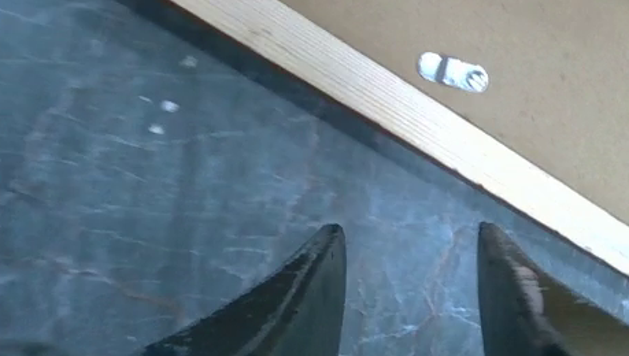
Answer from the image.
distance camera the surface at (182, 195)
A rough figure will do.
Around 179 mm
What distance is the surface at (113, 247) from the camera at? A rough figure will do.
Around 178 mm
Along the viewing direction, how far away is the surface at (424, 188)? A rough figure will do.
Around 192 mm
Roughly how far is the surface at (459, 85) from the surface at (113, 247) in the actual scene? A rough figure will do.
Around 111 mm
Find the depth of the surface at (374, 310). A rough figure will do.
Around 196 mm
